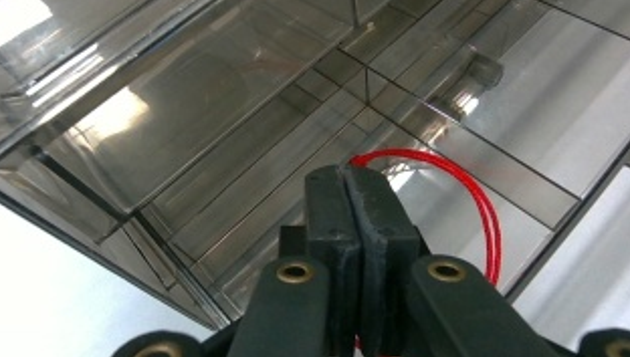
Measured from the camera, pixel <610, 277> is 0.141 m away.
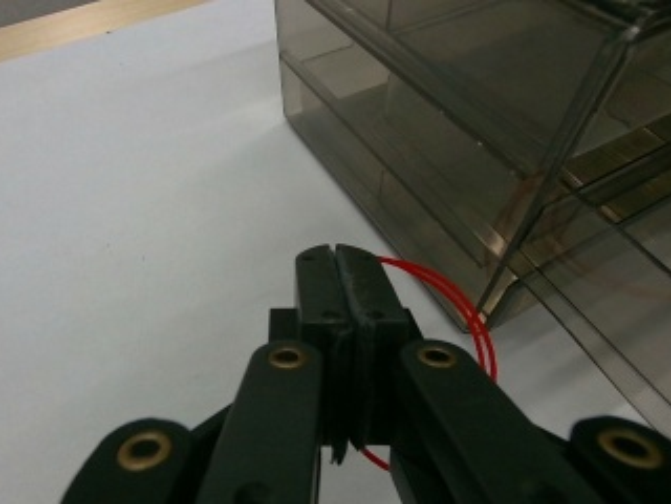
Measured from the camera, pixel <302, 366> is 0.068 m away.
